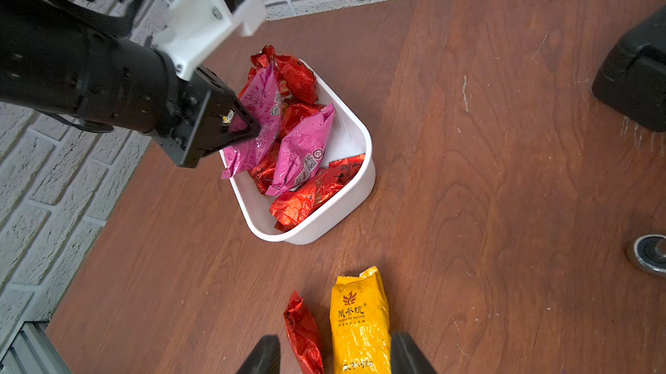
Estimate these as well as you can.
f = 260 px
From the tips of the fingers, how far forward along the approach axis is the red tea bag at pixel (x=305, y=343)?
92 millimeters.
Tell me the sideways offset of the red tea bag at pixel (x=305, y=343) relative to the end effector.
Left by 31 millimeters.
vertical offset of the pink tea bag at pixel (x=260, y=108) from the tool axis in the end effector's frame?
Up by 46 millimeters.
Along the approach vector, what's the offset from the TCP to the storage box at pixel (x=339, y=211)?
185 millimeters.
The pink tea bag at pixel (x=260, y=108): left or right of the hand?
Left.
Tell me the along-axis distance from the gripper's tips to the pink tea bag at pixel (x=260, y=108).
257 millimeters.
